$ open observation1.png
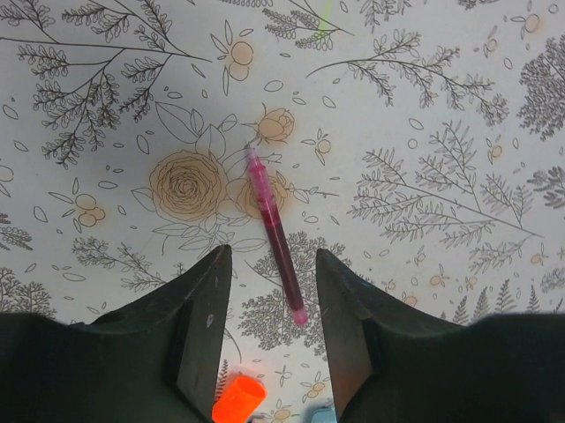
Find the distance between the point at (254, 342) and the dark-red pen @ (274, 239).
They're about 79 millimeters apart.
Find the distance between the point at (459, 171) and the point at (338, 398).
Around 175 millimeters.
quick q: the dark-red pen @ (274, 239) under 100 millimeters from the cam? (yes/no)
No
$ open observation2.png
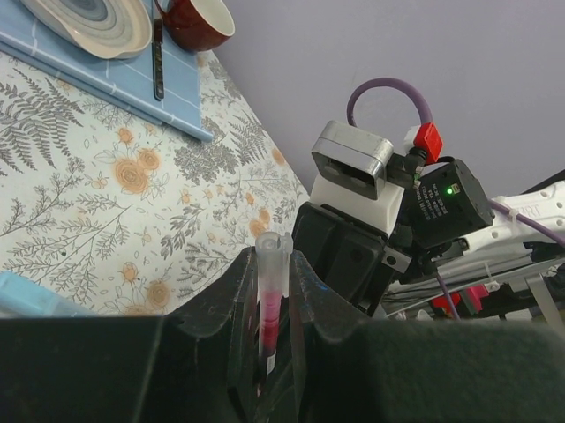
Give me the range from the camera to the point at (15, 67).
Roughly 342 millimeters from the viewpoint.
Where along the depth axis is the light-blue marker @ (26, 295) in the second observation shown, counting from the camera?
It's about 258 millimeters away.
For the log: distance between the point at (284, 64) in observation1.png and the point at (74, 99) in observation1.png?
roughly 99 millimeters
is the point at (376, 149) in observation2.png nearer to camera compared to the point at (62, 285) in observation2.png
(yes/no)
Yes
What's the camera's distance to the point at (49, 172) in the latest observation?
The depth is 327 millimeters.
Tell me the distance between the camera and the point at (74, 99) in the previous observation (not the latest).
Estimated at 155 millimeters.
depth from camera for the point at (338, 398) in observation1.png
Estimated at 96 millimeters.
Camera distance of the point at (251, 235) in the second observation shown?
I'd estimate 536 millimeters.
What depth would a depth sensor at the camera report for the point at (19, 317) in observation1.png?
Around 34 millimeters.
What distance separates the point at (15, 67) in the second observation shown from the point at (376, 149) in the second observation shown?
They're about 369 millimeters apart.
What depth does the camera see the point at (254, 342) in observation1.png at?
234 millimeters or so.
